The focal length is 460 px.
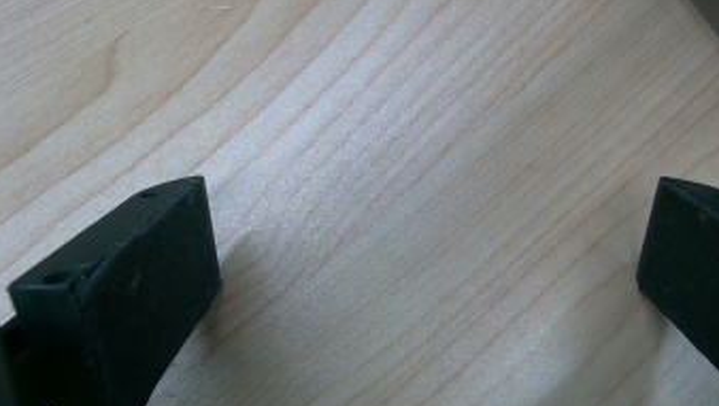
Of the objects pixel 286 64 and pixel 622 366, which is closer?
pixel 622 366

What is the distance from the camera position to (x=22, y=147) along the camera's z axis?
0.12 m

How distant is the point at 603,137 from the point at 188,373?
107mm

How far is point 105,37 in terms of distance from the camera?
0.427ft

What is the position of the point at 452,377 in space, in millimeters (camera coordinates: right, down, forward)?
(18, 35, 90)

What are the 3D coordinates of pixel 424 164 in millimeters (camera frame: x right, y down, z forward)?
(16, -9, 109)

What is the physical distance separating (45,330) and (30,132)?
8.0 cm

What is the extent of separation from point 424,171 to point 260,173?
3.8 cm

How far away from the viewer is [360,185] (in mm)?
108

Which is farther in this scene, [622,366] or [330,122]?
[330,122]

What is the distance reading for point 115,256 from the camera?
2.54 inches

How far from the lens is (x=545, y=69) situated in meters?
0.12

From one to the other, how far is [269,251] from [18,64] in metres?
0.09

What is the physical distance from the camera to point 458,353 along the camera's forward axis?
0.09m

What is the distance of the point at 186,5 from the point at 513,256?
0.365 ft

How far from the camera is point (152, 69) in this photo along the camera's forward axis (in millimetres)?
125

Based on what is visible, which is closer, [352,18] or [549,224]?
[549,224]

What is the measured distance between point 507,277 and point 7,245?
11.0 cm

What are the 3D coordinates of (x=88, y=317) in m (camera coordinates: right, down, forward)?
(-0.034, 0.014, 0.060)

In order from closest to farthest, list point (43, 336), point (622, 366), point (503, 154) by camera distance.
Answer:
point (43, 336)
point (622, 366)
point (503, 154)

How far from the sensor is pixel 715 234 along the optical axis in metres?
0.07

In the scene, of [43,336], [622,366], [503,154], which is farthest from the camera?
[503,154]

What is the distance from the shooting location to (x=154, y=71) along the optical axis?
0.12 metres
